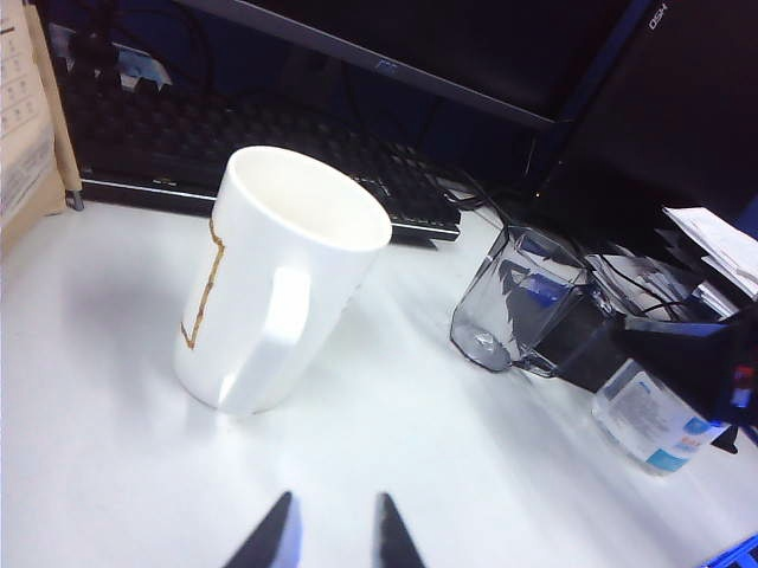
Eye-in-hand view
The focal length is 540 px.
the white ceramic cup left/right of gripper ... left
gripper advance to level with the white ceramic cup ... 5.3 inches
